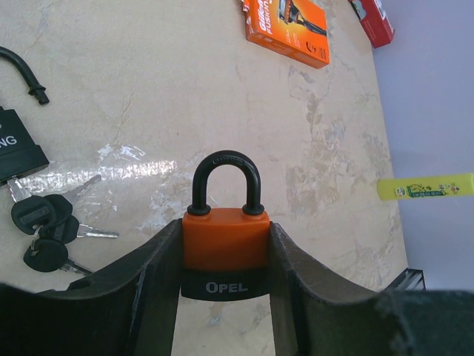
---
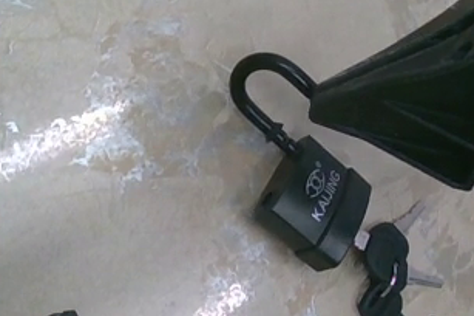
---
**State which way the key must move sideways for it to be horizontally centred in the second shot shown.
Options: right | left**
left

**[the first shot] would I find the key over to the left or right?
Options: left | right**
left

